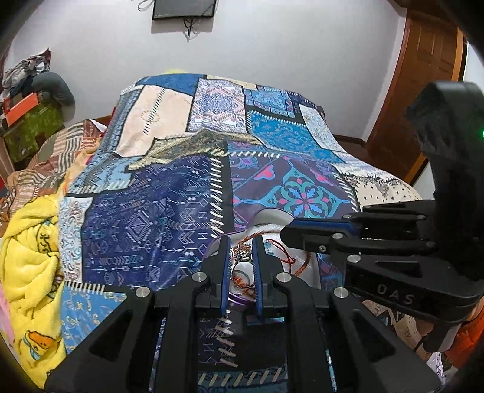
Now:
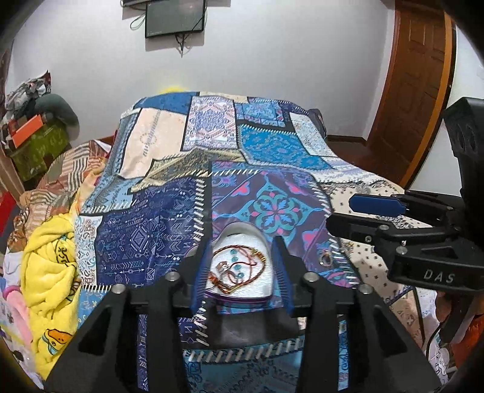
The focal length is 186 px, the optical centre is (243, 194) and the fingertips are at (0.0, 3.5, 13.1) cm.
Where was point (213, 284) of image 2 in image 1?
[238, 287]
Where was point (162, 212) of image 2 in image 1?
[170, 193]
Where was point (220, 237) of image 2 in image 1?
[249, 227]
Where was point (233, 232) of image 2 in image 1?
[262, 221]
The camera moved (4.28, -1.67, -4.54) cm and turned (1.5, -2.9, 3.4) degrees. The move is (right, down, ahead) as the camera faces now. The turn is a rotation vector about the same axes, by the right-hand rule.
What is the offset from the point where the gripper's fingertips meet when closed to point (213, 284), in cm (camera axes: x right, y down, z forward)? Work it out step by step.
In image 1: (238, 287)
Lens distortion: too large to triangulate
Depth by eye ~ 17.1 cm
Right of the camera ~ -3.0 cm
Down from the camera ~ 9.1 cm
Offset = (right, down, depth) - fingertips = (-3.0, 9.1, 17.1) - (0.0, 3.5, 13.1) = (-3.0, 5.6, 4.0) cm
Would closing now pinch that exact spot? no
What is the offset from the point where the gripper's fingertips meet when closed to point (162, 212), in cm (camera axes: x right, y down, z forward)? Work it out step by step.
In image 1: (170, 193)
Lens distortion: too large to triangulate
Depth by eye ~ 24.5 cm
Right of the camera ~ -11.4 cm
Down from the camera ~ 2.5 cm
Offset = (right, down, depth) - fingertips = (-11.4, 2.5, 24.5) - (0.0, 3.5, 13.1) = (-11.4, -1.0, 11.4) cm
Would closing now pinch that exact spot? no
